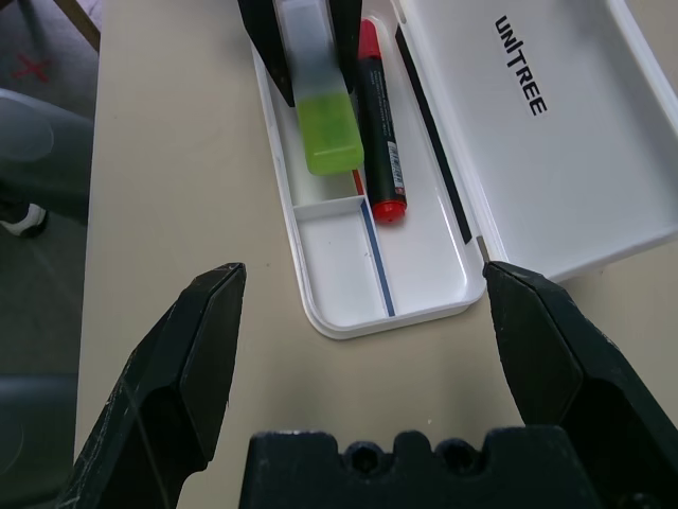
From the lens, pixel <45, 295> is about 88.9 cm away.
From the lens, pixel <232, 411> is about 18.1 cm away.
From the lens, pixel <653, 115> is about 13.8 cm away.
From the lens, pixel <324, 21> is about 21.0 cm away.
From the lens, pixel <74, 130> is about 37.6 cm away.
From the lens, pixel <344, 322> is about 19.6 cm away.
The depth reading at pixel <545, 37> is 17.6 cm.
